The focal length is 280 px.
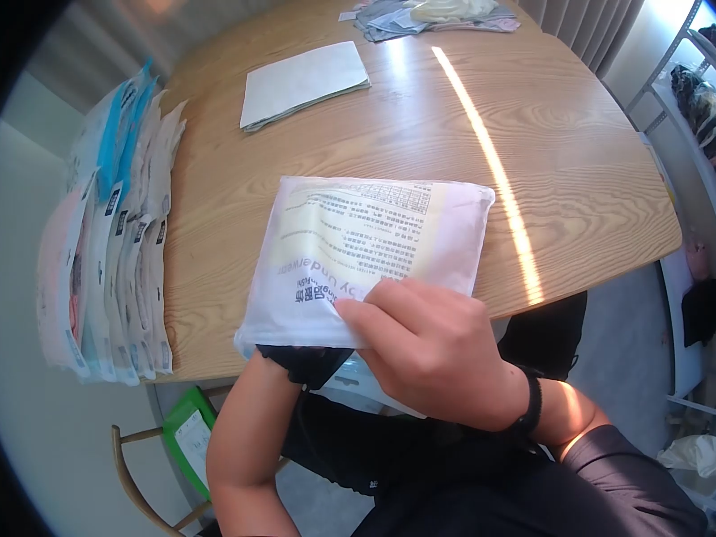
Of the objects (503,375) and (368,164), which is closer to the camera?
(503,375)

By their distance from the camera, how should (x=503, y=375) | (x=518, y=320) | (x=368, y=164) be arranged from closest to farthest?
(x=503, y=375), (x=368, y=164), (x=518, y=320)

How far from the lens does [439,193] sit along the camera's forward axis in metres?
0.271

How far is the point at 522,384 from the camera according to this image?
0.551ft

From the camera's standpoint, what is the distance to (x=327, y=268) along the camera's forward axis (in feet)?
0.710

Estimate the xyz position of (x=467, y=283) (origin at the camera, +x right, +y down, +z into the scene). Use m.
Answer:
(0.106, 0.014, 0.253)

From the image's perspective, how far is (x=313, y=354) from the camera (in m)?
0.237

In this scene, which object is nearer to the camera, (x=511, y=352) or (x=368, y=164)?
(x=368, y=164)

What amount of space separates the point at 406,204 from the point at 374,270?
0.265 feet

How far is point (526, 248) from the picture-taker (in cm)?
30.0

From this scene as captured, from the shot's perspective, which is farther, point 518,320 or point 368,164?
point 518,320

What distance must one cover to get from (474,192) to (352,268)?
0.166m

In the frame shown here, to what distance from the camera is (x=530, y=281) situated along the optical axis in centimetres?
29.2

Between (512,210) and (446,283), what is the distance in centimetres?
16.4

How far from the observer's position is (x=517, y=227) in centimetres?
30.7

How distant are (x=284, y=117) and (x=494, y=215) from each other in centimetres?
38.6

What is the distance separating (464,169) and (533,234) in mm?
128

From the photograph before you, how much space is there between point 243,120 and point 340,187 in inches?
12.89

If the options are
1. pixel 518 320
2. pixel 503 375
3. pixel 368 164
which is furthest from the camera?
pixel 518 320

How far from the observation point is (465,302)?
0.159m

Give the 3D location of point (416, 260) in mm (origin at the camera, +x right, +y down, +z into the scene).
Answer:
(50, -7, 231)

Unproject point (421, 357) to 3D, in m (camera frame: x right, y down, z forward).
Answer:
(0.032, 0.046, 0.134)

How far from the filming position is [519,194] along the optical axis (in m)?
0.315
